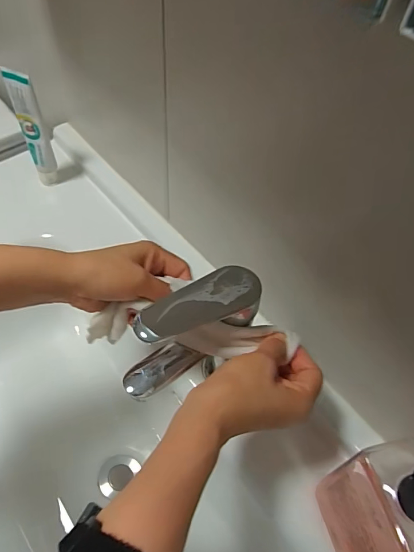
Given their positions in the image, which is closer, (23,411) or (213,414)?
(213,414)

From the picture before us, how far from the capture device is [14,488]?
44.2 centimetres

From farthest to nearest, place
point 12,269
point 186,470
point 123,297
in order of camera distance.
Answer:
point 123,297
point 12,269
point 186,470

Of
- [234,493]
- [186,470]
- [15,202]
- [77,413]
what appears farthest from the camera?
[15,202]

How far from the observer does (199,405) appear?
257 mm

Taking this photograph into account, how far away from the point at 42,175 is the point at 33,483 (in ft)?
1.509

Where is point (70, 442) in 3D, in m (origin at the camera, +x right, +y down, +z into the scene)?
(-0.196, 0.240, 0.507)

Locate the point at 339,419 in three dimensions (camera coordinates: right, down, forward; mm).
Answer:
(125, 141, 374)

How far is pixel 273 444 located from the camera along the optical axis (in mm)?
439

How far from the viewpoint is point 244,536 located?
1.410 ft

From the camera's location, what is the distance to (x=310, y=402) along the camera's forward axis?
0.944ft

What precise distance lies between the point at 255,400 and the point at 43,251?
0.667 feet

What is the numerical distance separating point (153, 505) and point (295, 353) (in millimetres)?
175

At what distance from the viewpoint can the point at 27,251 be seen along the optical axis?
30.9 cm

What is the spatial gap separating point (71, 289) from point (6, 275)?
51 millimetres

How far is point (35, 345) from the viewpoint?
0.560 metres

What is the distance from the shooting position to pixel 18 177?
631 mm

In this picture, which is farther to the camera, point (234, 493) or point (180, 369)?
point (234, 493)

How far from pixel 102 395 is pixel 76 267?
30.8 centimetres

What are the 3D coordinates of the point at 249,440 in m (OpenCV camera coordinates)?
(0.049, 0.200, 0.451)

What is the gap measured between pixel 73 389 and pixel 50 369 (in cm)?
4.7

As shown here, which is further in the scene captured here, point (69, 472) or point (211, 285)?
point (69, 472)

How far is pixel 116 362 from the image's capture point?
574 mm
